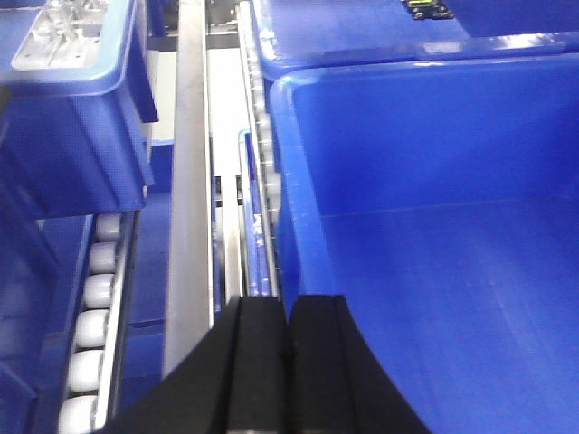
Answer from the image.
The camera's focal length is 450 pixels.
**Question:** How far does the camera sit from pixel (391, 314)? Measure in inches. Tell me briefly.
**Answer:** The depth of pixel (391, 314) is 15.3 inches.

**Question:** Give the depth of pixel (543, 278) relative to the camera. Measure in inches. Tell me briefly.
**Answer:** Pixel (543, 278) is at a depth of 16.4 inches.

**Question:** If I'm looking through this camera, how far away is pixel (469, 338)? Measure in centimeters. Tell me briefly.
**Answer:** Looking through the camera, pixel (469, 338) is about 37.6 centimeters away.

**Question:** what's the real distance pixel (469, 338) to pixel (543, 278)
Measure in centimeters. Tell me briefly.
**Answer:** The distance from pixel (469, 338) to pixel (543, 278) is 10.4 centimeters.

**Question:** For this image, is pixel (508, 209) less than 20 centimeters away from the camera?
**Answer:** No.

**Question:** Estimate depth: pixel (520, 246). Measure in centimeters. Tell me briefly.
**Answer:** Pixel (520, 246) has a depth from the camera of 44.2 centimeters.

